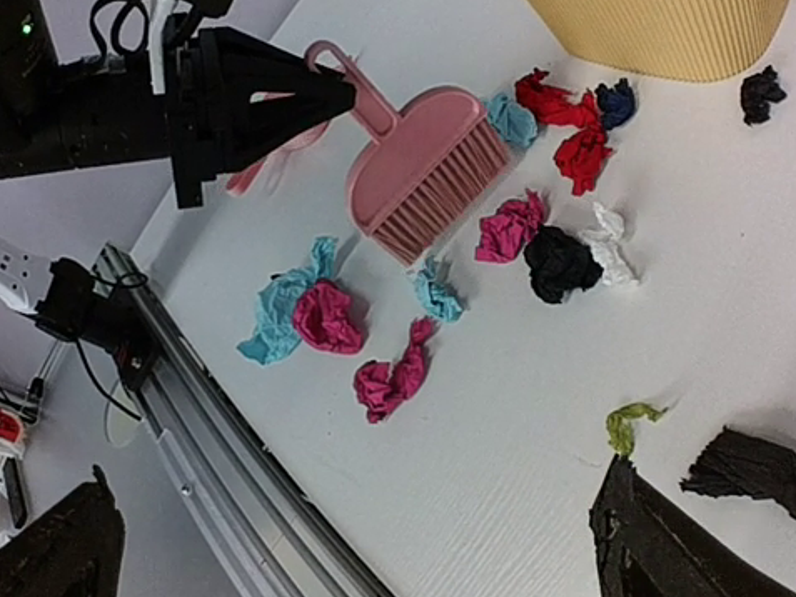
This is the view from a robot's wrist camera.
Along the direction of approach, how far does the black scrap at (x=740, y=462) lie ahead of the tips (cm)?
8.9 cm.
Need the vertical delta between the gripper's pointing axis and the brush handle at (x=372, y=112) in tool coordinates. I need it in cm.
Up by 0.1 cm.
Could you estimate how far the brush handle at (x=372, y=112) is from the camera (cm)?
33.6 cm.
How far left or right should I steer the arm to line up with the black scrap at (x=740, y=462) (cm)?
Right by 19.3 cm.
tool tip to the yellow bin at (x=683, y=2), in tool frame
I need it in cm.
Right by 20.0 cm, up by 8.2 cm and forward by 26.0 cm.
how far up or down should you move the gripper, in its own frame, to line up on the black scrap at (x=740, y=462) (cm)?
Down by 11.8 cm.
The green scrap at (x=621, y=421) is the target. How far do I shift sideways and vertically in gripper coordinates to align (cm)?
Right by 15.3 cm and down by 14.0 cm.
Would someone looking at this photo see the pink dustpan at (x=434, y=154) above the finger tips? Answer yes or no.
Yes.
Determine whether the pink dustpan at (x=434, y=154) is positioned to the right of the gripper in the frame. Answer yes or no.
Yes.
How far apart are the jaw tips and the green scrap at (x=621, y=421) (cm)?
25.6 cm.
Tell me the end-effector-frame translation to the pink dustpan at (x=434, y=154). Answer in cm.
Right by 5.3 cm, down by 3.0 cm and forward by 28.6 cm.
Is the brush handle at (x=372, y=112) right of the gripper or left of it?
Right.
